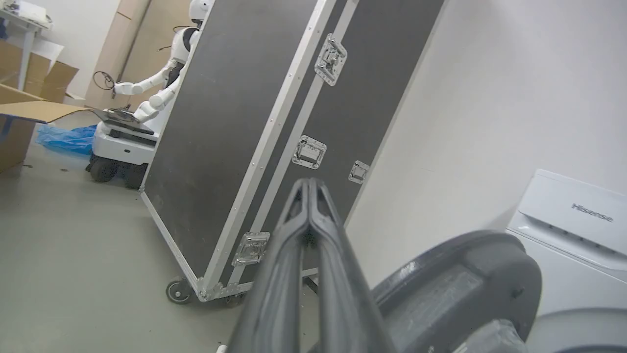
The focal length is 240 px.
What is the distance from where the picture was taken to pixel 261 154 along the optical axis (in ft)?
2.399

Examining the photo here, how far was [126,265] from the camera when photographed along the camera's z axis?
3.190 ft

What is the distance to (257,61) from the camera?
2.753 ft

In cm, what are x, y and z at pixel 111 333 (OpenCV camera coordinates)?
(-60.5, 49.2, 68.5)

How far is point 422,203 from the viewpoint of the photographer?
108.2 cm

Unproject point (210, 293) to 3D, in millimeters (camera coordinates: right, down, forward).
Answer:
(-340, 414, 794)

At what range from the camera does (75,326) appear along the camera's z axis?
653 mm

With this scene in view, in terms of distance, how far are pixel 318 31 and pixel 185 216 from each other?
83.3cm

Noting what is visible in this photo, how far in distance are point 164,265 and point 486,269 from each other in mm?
1237

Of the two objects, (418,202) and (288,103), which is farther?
(418,202)

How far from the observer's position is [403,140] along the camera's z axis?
1.193 metres

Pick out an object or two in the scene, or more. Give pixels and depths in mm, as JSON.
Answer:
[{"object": "tall black flight case", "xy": [220, 122], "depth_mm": 915}]

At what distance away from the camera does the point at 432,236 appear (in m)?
1.028

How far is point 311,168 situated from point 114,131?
1465mm

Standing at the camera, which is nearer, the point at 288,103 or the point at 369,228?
the point at 288,103

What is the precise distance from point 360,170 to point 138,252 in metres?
1.110

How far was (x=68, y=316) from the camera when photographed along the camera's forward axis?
66.9 cm

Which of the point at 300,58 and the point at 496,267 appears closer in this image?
the point at 496,267
